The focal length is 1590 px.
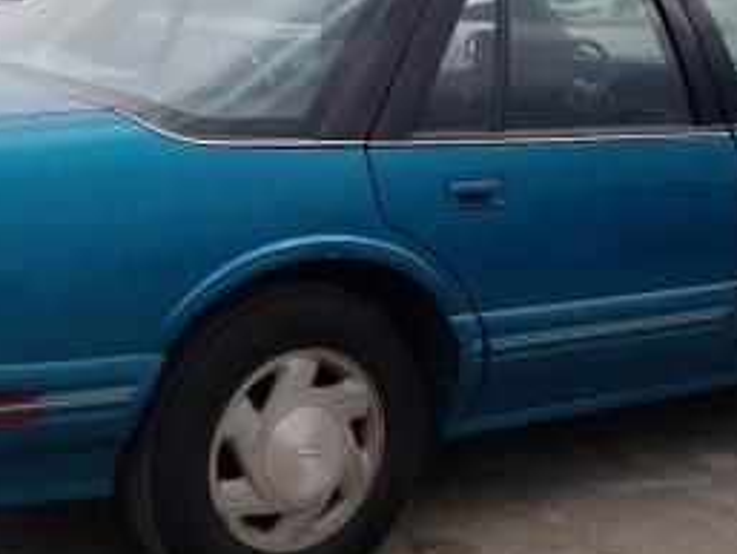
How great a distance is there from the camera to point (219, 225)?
10.5 ft

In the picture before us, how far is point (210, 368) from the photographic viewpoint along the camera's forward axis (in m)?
3.23

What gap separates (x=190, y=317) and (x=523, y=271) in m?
0.86

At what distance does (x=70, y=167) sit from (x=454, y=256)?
0.91 m

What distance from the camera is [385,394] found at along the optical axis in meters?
3.50

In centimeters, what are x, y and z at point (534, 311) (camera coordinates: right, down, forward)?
(39, 8, 369)

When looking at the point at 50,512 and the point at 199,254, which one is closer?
the point at 199,254

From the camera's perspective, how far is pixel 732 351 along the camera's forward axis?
13.7 feet

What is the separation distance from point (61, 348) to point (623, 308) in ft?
4.74

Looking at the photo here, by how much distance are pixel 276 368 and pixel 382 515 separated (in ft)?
1.53

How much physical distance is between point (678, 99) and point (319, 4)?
0.99m

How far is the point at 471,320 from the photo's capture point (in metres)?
3.59

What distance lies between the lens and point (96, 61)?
375 centimetres

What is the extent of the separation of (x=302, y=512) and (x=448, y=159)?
0.84 meters

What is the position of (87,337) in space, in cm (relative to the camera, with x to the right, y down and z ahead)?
(-54, 12, 308)

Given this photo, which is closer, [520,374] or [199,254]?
[199,254]

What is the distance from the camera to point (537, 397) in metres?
3.83

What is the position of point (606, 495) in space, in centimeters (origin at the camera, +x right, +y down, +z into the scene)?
(63, 57, 422)

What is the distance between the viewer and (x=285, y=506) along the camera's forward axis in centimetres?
341

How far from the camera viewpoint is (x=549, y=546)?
3.87 meters
